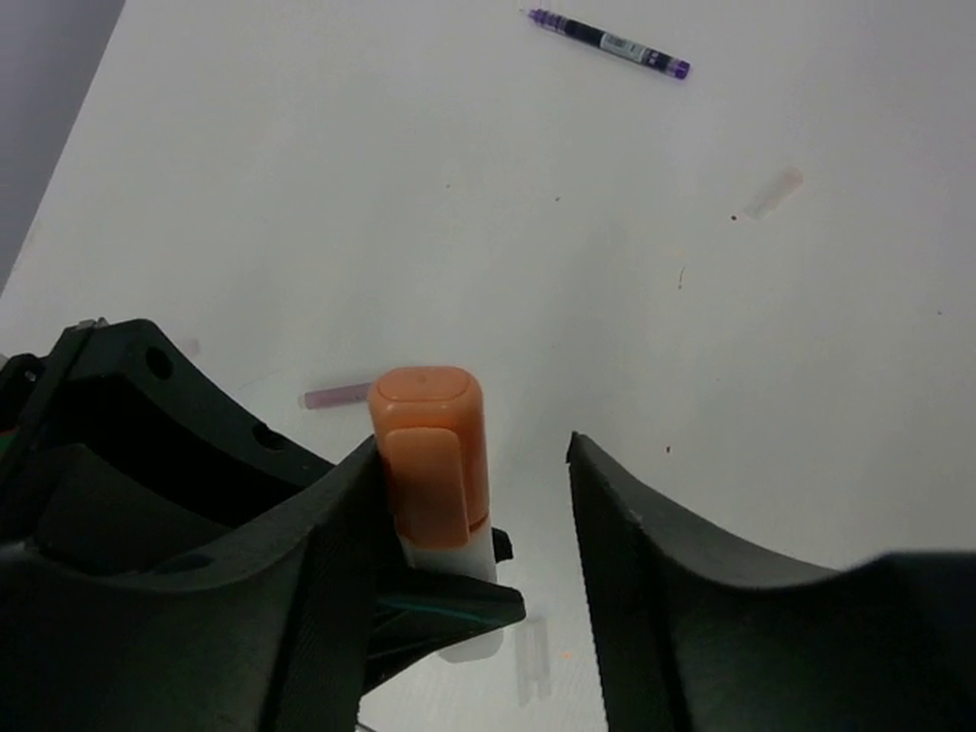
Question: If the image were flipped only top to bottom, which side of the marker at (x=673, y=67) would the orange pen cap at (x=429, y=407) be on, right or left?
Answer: Left

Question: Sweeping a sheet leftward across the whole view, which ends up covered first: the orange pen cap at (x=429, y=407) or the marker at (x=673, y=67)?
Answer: The marker

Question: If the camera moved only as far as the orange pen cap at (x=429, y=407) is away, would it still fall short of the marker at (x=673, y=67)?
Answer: Yes

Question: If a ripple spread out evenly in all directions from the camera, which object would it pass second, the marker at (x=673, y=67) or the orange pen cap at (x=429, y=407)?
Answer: The marker

